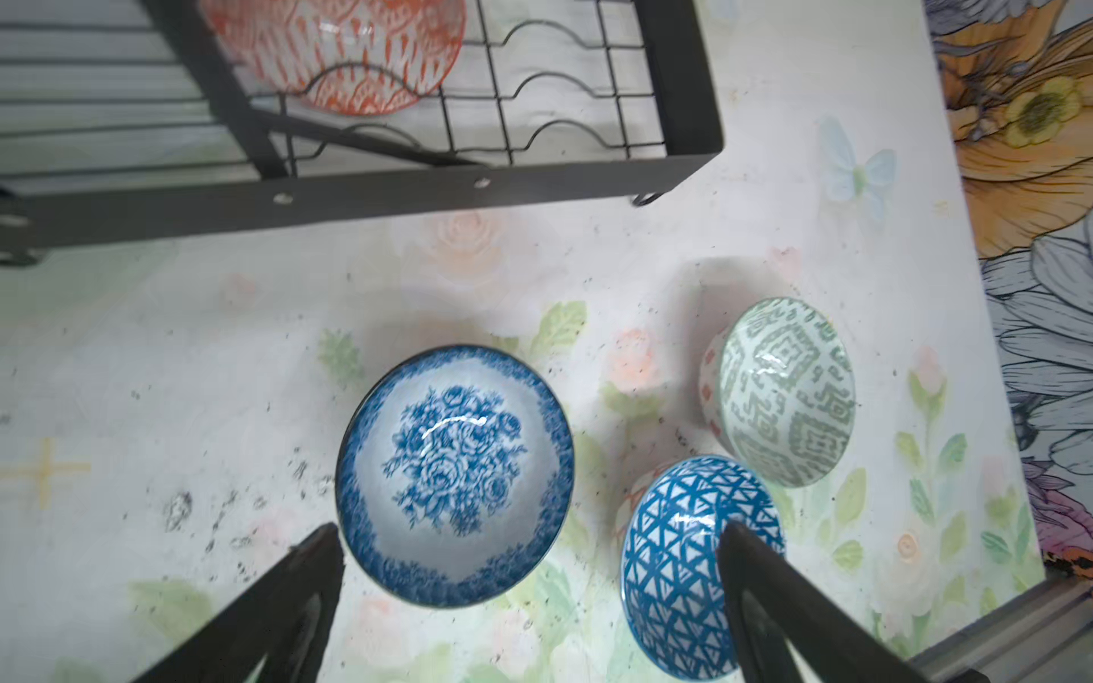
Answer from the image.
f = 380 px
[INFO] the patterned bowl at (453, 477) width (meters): 0.12
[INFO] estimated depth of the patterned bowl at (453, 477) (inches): 9
